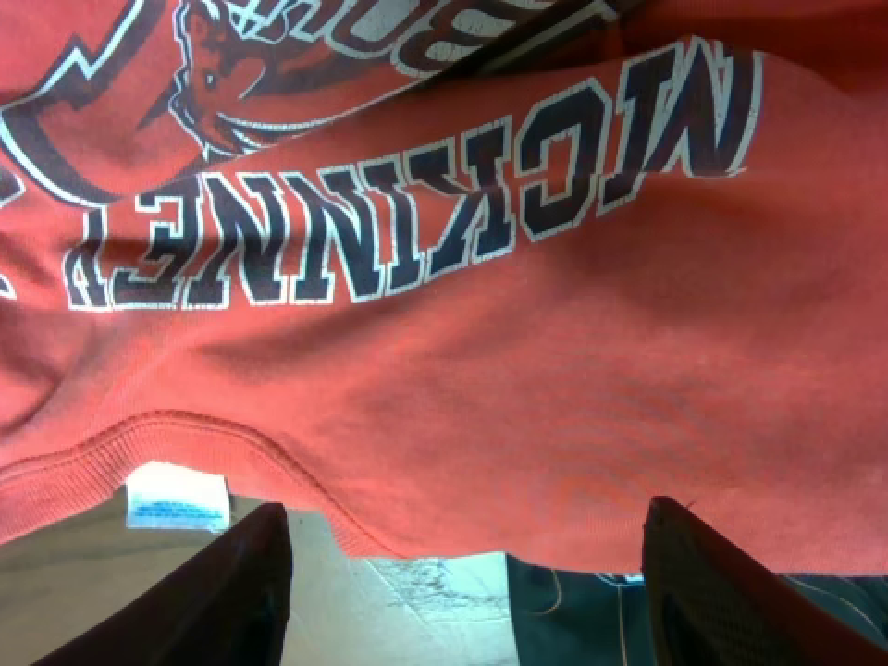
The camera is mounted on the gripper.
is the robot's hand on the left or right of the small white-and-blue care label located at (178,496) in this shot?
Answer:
right
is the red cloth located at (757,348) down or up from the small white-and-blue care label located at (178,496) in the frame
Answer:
up
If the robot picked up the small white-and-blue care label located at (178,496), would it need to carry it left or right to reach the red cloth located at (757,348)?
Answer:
right
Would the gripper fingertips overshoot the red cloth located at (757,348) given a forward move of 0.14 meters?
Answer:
yes
